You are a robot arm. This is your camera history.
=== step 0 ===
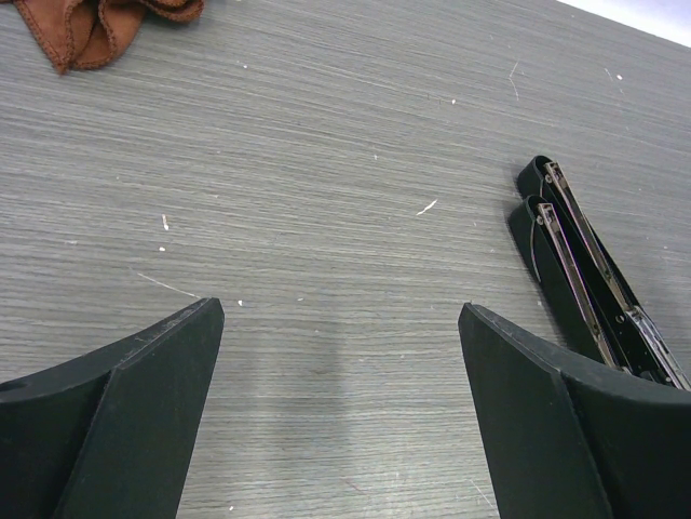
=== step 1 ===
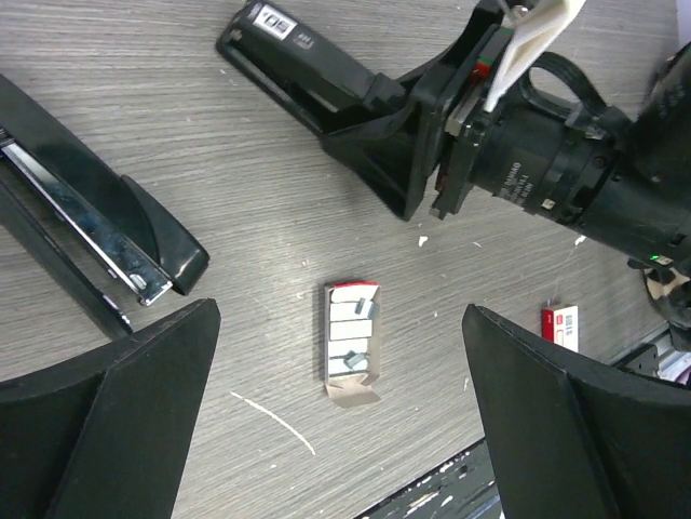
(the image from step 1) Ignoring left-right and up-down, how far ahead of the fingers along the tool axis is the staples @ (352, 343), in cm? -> approximately 6 centimetres
